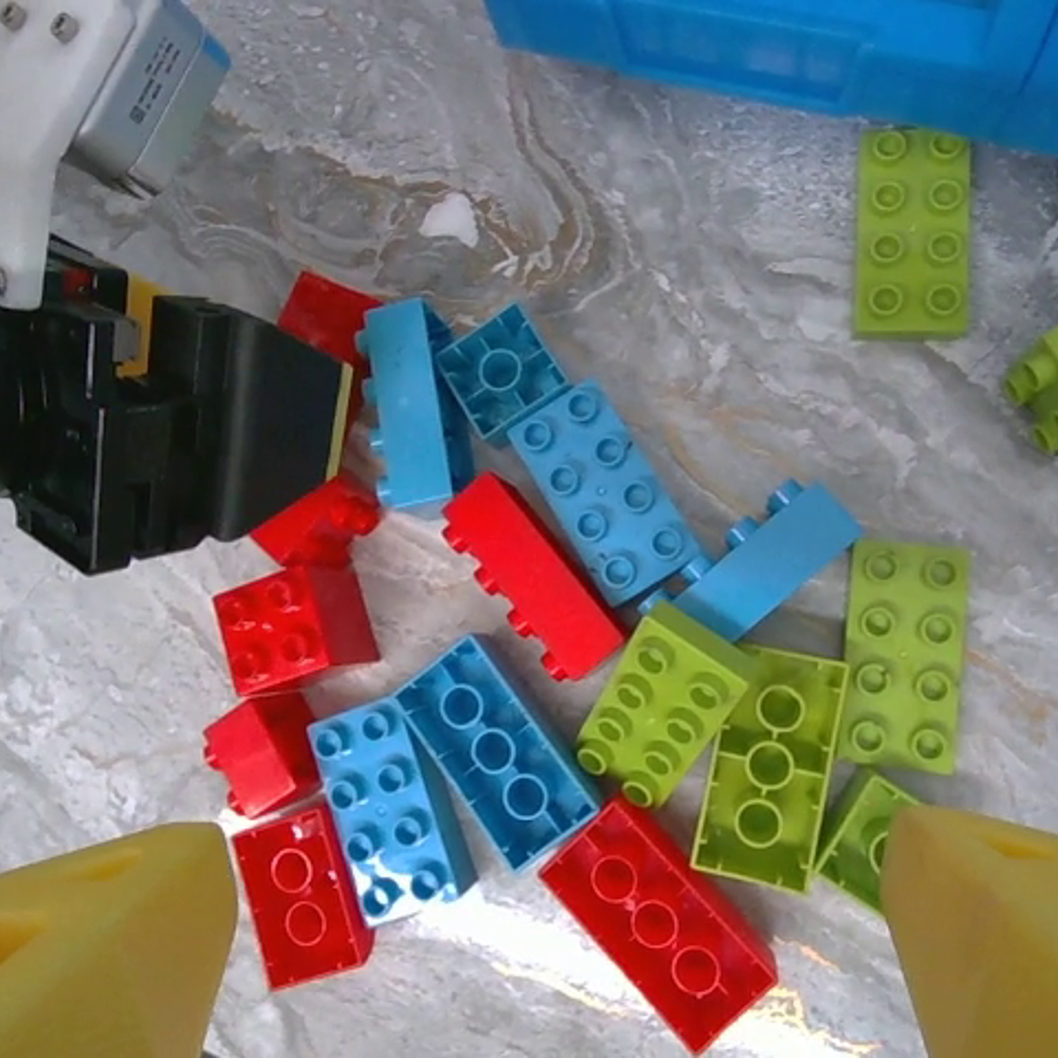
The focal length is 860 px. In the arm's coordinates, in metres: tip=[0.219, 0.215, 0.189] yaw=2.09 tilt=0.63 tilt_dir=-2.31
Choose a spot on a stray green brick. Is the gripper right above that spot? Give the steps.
Stray green brick: pixel (856, 827)
Spot straight below the gripper: (671, 742)
Offset right in the picture ≈ 0.048 m
Offset up in the picture ≈ -0.024 m
Picture right, in the arm's axes = (cos(yaw), sin(yaw)) = (cos(2.09), sin(2.09)) = (-0.496, 0.868)
Picture up, in the arm's axes = (-sin(yaw), cos(yaw)) = (-0.868, -0.496)
Move = offset right × picture right + offset up × picture up = 0.048 × (-0.496, 0.868) + (-0.024) × (-0.868, -0.496) = (-0.003, 0.054) m
Target = tip + move = (0.219, 0.215) + (-0.003, 0.054) = (0.216, 0.269) m
Length of the move = √((-0.003)² + 0.054²) = 0.054 m
Lined up (within 0.02 m)? 0.054 ≥ 0.02, so no
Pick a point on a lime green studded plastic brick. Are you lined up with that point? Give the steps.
Lime green studded plastic brick: pixel (913, 170)
Spot straight below the gripper: (671, 742)
Offset right in the picture ≈ 0.078 m
Offset up in the picture ≈ 0.166 m
Picture right, in the arm's axes = (cos(yaw), sin(yaw)) = (cos(2.09), sin(2.09)) = (-0.496, 0.868)
Picture up, in the arm's axes = (-sin(yaw), cos(yaw)) = (-0.868, -0.496)
Move = offset right × picture right + offset up × picture up = 0.078 × (-0.496, 0.868) + 0.166 × (-0.868, -0.496) = (-0.183, -0.015) m
Target = tip + move = (0.219, 0.215) + (-0.183, -0.015) = (0.036, 0.200) m
Length of the move = √((-0.183)² + (-0.015)²) = 0.184 m
Lined up (within 0.02 m)? 0.184 ≥ 0.02, so no
